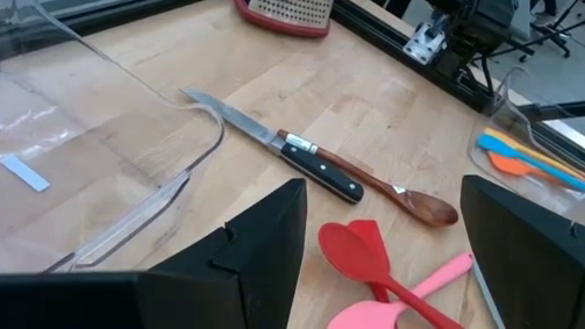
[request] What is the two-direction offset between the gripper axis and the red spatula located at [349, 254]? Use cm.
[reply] left 0.8 centimetres, then down 15.8 centimetres
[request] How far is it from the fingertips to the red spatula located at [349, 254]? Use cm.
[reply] 22.9 centimetres
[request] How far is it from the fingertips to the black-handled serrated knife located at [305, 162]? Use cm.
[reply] 28.8 centimetres
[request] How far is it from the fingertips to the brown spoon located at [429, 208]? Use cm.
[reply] 33.6 centimetres
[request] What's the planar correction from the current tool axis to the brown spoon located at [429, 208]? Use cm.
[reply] right 8.3 centimetres, then down 18.0 centimetres
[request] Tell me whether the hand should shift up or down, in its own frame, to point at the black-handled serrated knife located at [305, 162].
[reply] down
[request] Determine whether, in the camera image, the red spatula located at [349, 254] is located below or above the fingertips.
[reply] below
